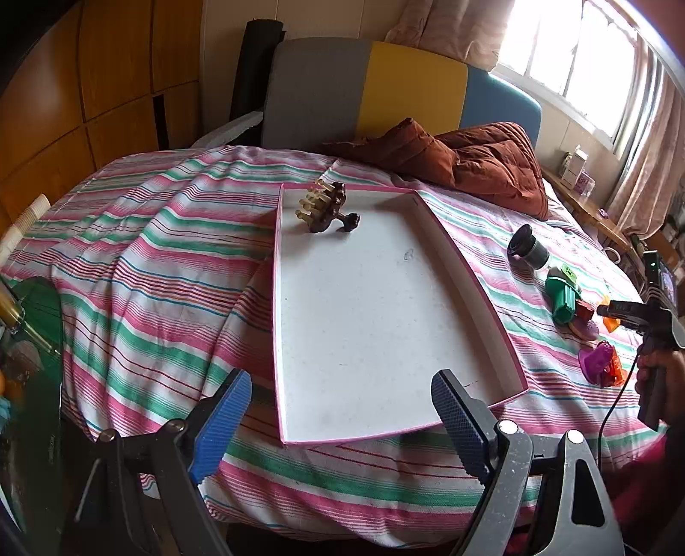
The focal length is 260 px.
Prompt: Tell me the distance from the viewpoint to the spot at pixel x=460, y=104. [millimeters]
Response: I'd say 710 mm.

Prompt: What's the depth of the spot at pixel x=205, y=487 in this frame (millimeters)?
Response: Its depth is about 128 mm.

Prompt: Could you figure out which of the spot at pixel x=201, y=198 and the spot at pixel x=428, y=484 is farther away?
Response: The more distant is the spot at pixel x=201, y=198.

